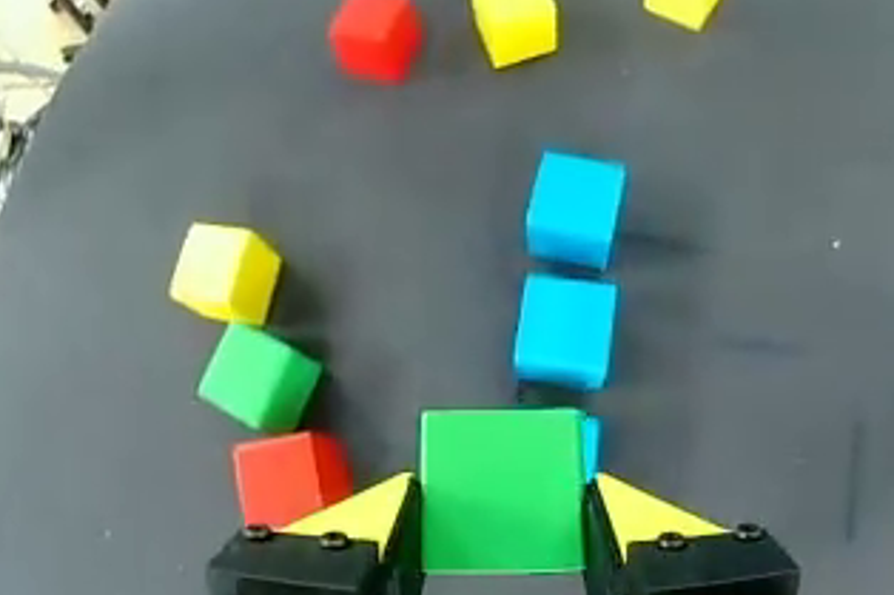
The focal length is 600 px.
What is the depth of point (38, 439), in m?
0.21
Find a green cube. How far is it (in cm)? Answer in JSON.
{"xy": [499, 471], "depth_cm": 10.4}
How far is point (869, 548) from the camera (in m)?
0.18
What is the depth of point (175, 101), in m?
0.28
